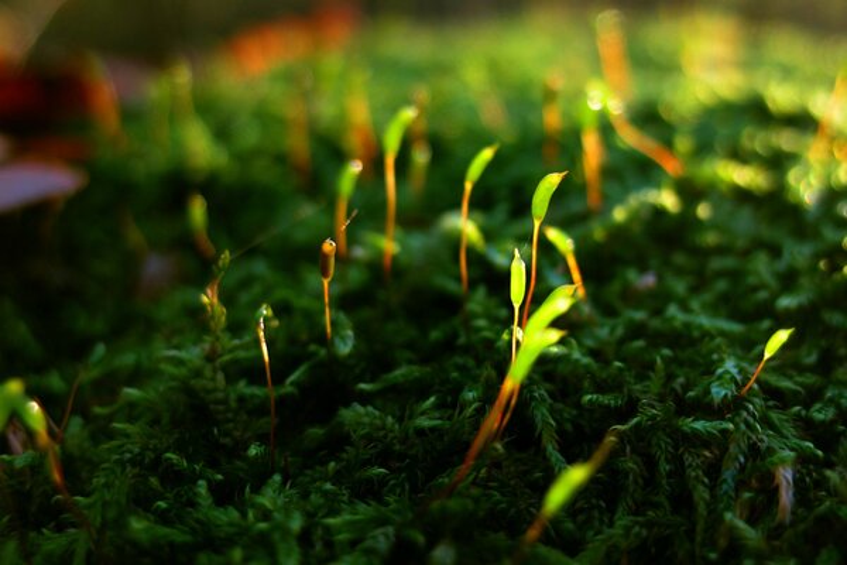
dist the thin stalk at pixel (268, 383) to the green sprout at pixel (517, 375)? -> About 0.8 in apart.
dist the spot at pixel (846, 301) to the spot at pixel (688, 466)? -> About 1.0 in apart.
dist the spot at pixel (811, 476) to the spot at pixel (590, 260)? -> About 1.1 in apart.
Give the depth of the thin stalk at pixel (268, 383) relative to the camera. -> The camera is 2.8 in from the thin stalk at pixel (268, 383).
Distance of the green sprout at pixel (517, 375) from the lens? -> Close to 2.4 in.
